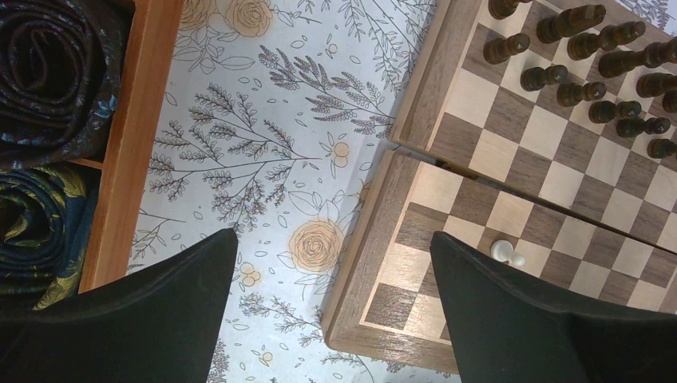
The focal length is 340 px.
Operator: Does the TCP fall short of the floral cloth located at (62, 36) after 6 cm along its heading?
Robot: Yes.
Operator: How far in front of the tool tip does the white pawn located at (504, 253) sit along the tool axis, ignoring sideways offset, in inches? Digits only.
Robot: 1.7
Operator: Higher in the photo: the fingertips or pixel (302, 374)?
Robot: The fingertips.
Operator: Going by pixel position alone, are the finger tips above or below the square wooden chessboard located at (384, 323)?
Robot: Above.
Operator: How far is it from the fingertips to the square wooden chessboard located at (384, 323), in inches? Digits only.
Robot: 4.8
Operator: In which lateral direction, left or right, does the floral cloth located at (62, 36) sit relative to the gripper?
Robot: left
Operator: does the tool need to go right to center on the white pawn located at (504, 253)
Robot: Yes.
